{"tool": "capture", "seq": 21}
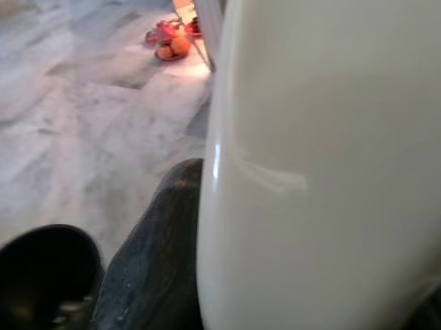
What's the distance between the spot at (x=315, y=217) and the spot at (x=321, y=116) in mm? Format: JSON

{"result_mm": 14}

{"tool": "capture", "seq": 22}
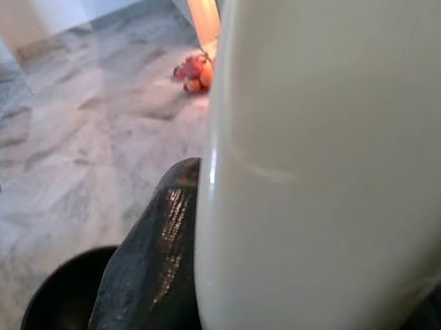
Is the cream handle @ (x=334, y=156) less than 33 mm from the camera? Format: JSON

{"result": false}

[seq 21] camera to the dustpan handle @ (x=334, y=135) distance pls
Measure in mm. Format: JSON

{"result_mm": 55}

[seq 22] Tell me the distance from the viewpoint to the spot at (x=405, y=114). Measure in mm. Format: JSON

{"result_mm": 54}

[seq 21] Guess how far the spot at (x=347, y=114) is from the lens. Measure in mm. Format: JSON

{"result_mm": 55}

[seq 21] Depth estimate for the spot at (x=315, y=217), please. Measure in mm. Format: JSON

{"result_mm": 58}

